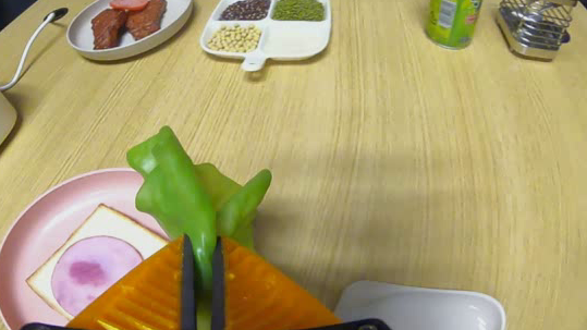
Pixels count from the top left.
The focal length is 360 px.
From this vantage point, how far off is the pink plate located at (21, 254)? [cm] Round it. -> Approximately 23 cm
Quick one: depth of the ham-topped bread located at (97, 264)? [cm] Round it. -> Approximately 22 cm
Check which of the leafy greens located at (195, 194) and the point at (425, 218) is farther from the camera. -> The point at (425, 218)
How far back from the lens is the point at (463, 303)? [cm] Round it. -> Approximately 21 cm
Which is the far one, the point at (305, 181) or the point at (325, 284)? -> The point at (305, 181)
